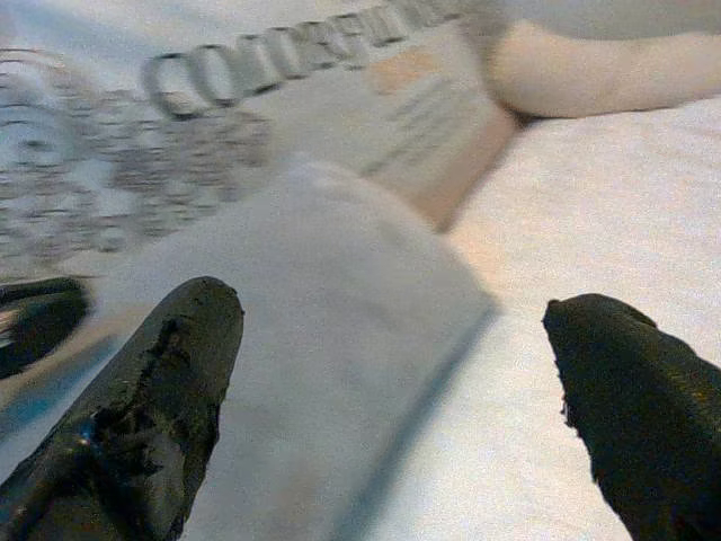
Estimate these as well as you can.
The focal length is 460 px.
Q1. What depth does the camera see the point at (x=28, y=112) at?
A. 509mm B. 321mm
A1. B

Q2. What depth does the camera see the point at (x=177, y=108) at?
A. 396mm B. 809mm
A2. A

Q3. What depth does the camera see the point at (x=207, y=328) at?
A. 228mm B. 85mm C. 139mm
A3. B

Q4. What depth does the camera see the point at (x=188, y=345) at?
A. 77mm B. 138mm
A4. A

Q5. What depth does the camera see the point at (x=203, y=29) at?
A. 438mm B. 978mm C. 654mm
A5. A

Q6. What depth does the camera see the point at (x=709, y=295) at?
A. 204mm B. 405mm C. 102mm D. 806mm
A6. B

